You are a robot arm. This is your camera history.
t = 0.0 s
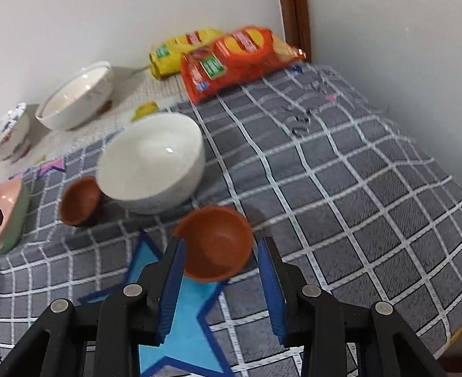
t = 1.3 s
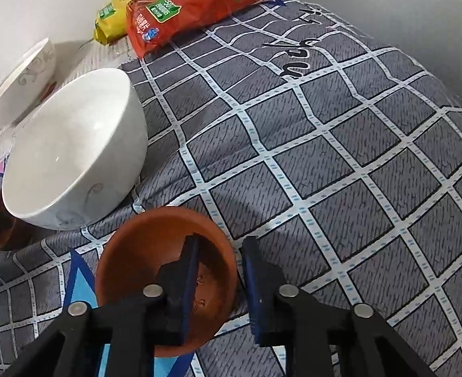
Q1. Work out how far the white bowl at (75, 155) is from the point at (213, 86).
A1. 12.7 cm.

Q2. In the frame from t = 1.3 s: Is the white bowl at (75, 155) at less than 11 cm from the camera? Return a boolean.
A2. False

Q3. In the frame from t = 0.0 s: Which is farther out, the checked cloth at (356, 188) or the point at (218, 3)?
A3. The point at (218, 3).

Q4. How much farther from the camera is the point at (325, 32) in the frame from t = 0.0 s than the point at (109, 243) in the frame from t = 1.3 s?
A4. 34.3 cm.

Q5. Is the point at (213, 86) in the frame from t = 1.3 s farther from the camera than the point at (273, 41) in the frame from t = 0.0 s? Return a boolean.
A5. False

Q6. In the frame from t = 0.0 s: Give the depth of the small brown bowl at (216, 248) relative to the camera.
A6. 21.7 cm.

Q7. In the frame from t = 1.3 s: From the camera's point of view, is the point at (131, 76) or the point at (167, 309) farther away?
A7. The point at (131, 76).

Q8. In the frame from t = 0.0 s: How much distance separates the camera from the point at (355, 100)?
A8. 33.8 cm.

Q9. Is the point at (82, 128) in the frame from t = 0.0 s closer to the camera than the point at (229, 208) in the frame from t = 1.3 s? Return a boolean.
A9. False

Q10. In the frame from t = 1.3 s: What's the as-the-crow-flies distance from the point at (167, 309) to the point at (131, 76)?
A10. 24.3 cm.

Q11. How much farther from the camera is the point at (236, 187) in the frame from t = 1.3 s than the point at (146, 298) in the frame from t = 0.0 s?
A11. 6.7 cm.

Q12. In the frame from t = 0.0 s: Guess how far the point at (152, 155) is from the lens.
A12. 28.5 cm.

